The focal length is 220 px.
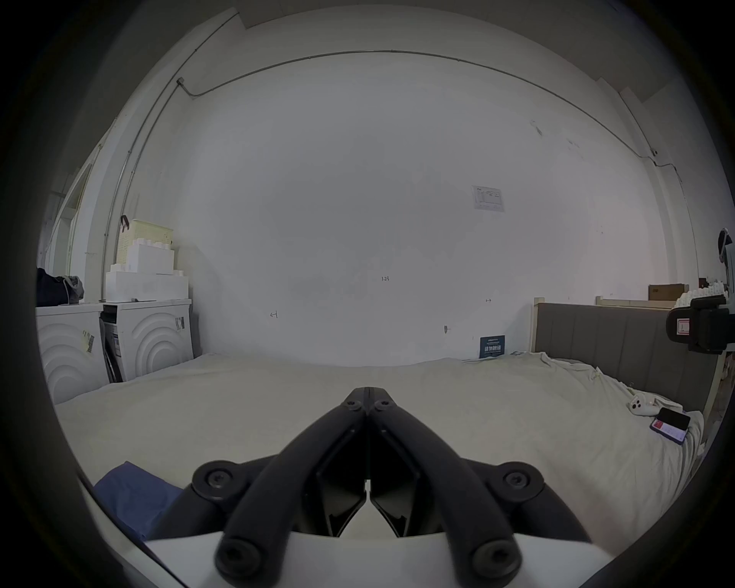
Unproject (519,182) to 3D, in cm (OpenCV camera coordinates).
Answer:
(106.5, -78.6, 115.0)

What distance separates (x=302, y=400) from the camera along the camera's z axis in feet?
2.227

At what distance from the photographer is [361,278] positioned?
46.57 inches

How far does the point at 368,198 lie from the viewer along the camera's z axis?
1.178 m

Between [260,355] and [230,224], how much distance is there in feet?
2.878

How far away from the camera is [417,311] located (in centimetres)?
117.5

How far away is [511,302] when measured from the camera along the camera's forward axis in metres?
1.158

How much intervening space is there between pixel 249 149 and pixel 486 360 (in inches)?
81.93

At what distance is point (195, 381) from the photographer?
2.239 ft

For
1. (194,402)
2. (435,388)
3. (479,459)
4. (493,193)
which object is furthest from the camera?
(493,193)

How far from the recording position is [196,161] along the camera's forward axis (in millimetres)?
1218

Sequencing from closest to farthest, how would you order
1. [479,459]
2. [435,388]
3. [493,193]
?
[479,459] → [435,388] → [493,193]

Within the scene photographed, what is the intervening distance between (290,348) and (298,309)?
235 millimetres

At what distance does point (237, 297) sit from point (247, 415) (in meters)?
0.887

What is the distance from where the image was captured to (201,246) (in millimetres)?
1220

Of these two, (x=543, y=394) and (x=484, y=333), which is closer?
(x=543, y=394)

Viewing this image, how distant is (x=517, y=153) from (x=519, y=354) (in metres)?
1.439

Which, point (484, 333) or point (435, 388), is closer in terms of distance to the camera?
point (435, 388)

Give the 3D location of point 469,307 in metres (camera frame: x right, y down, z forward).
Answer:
(0.586, 0.075, 1.167)

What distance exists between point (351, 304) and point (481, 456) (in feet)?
3.112

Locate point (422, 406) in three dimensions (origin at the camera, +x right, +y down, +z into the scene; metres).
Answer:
(0.177, 0.367, 0.639)

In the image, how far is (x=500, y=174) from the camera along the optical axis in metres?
1.154
